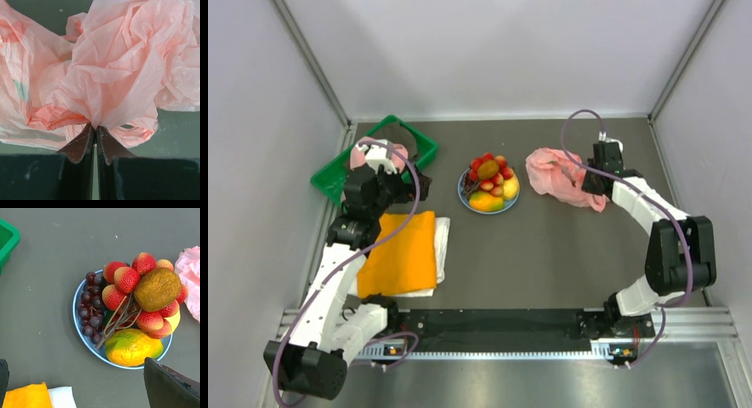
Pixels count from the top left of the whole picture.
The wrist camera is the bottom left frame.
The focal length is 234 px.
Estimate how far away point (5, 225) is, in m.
0.379
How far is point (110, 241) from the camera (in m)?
0.515
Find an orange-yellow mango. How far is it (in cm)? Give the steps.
Pixel: (133, 347)
Opposite edges: (132, 328), (135, 365)
Size in pixels = √((135 - 132)² + (365 - 328)²) = 37 px
True size ≈ 5.9 cm
Distance from the camera = focal length · true size / size in pixels = 234 · 5.9 / 37 = 37.3 cm
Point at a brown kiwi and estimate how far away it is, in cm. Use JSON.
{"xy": [157, 289], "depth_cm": 31.5}
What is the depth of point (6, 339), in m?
0.382
